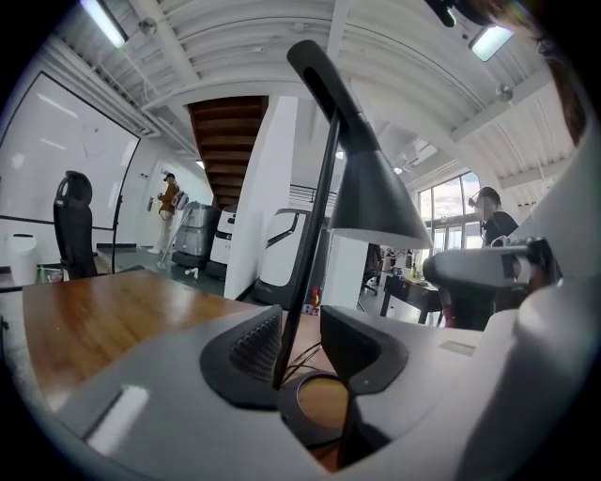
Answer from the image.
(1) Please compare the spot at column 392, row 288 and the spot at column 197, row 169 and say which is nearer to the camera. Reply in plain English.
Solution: It's the spot at column 392, row 288.
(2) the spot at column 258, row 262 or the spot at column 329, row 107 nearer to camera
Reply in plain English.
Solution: The nearer one is the spot at column 329, row 107.
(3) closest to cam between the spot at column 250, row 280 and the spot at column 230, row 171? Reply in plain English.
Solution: Going with the spot at column 250, row 280.
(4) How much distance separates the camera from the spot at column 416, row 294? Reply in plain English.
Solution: The camera is 0.78 metres from the spot at column 416, row 294.
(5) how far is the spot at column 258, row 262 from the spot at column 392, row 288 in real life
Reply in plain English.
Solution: Around 1.57 metres, point to point.
